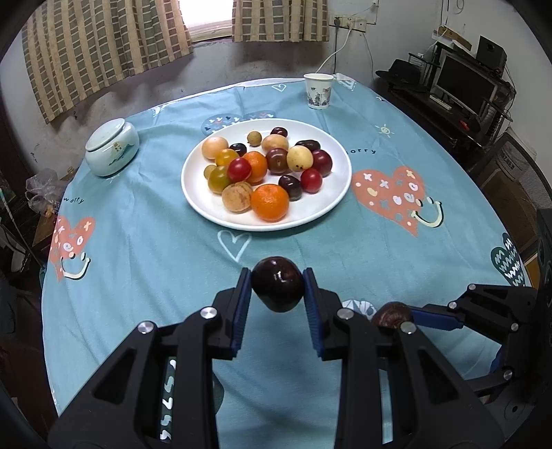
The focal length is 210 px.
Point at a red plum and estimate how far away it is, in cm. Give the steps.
Position in the image: (311, 180)
Opposite edges: (307, 169), (315, 193)
Size in the image = √((315 − 307)² + (193 − 169)²) = 25 px
Actual size ≈ 3.5 cm
Depth = focal length × actual size ÷ size in the image = 210 × 3.5 ÷ 25 = 29.4 cm
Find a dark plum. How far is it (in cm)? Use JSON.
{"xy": [277, 288], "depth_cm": 10.8}
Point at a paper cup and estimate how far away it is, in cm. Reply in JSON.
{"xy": [318, 91], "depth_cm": 42.1}
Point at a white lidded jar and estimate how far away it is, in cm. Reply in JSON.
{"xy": [112, 147], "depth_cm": 30.8}
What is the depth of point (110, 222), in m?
0.276
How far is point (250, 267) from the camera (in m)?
0.235
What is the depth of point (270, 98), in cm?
48.4
